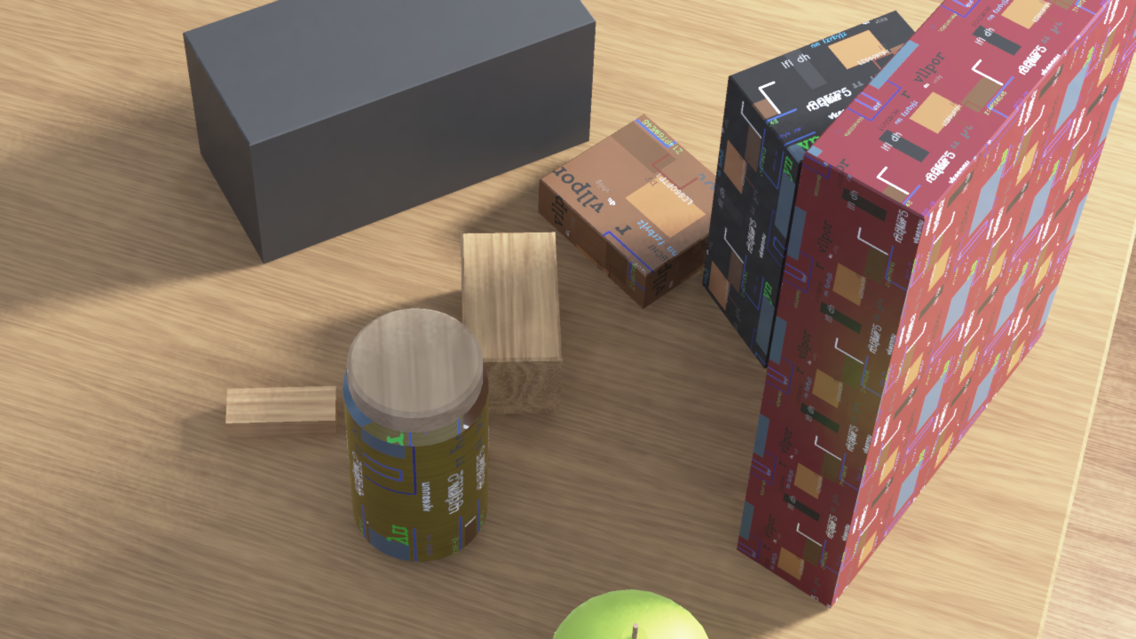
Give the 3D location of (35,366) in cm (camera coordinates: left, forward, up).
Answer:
(26.9, 114.9, -2.4)

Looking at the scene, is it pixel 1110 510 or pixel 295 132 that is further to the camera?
pixel 1110 510

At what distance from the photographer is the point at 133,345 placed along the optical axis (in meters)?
1.16

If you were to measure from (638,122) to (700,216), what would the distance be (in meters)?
0.07

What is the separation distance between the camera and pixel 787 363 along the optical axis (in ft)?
3.17

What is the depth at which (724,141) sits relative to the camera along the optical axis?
109.9 cm

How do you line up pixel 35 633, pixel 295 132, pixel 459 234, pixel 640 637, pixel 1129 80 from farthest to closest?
pixel 1129 80 → pixel 459 234 → pixel 295 132 → pixel 35 633 → pixel 640 637

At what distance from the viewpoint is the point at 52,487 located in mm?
1106

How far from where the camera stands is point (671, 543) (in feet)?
3.60

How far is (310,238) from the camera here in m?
1.20

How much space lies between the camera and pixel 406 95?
114.8cm

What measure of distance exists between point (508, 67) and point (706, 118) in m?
0.14

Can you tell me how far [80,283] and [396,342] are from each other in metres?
0.25

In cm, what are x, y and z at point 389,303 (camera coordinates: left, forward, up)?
(9.3, 118.0, 0.8)

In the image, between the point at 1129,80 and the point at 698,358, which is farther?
the point at 1129,80

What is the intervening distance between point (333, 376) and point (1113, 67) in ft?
1.36

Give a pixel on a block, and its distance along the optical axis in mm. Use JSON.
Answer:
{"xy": [515, 317], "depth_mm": 1118}

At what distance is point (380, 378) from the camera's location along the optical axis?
3.278ft
